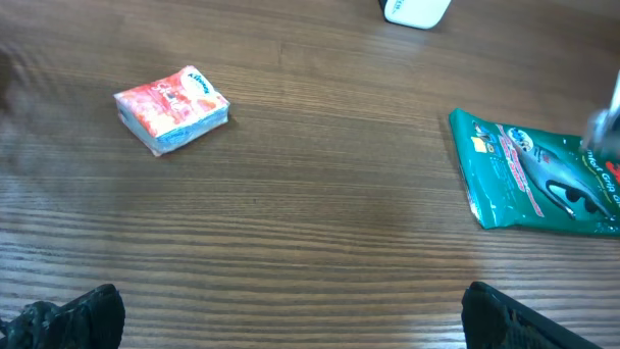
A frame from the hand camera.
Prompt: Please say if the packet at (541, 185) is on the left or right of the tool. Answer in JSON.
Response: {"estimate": "right"}

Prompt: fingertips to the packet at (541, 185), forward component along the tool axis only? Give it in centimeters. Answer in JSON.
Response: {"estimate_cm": 23.8}

